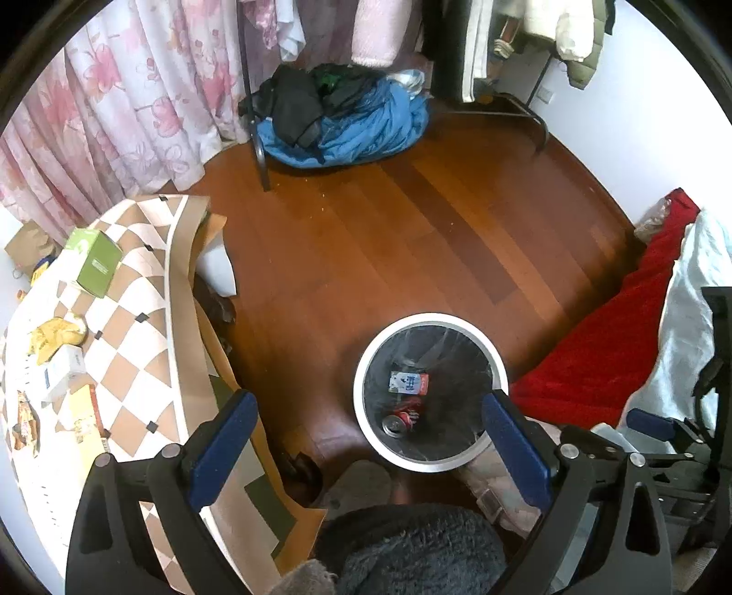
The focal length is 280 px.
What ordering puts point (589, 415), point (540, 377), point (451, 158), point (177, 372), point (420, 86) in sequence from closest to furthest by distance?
point (177, 372) < point (589, 415) < point (540, 377) < point (420, 86) < point (451, 158)

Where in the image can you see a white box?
(62, 373)

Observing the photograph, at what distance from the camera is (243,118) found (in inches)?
33.04

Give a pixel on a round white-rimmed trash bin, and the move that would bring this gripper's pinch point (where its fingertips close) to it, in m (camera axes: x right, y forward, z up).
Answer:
[366, 426], offset (-0.001, 0.246, -0.130)

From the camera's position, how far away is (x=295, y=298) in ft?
2.40

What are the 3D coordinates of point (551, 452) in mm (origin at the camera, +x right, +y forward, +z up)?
(55, 63, -42)

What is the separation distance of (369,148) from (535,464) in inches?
37.66

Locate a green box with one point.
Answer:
(96,263)

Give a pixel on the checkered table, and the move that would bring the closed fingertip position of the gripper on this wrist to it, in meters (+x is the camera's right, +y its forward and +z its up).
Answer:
(137,284), offset (-0.274, 0.121, 0.066)

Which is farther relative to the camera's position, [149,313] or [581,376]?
[581,376]

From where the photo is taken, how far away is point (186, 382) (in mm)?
241

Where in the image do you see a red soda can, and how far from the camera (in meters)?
[405, 419], 0.533 meters

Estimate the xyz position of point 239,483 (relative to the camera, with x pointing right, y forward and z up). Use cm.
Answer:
(-12.8, 22.2, -17.3)

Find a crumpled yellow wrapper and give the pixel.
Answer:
(57, 334)

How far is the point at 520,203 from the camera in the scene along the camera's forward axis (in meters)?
0.93

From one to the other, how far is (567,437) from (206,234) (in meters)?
0.59

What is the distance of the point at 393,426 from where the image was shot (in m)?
0.54

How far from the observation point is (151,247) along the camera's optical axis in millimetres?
297

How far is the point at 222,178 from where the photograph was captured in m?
0.87

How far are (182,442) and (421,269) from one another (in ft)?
2.35

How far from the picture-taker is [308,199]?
851 millimetres

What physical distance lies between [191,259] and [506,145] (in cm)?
139.3

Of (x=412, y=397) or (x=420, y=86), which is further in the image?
(x=420, y=86)
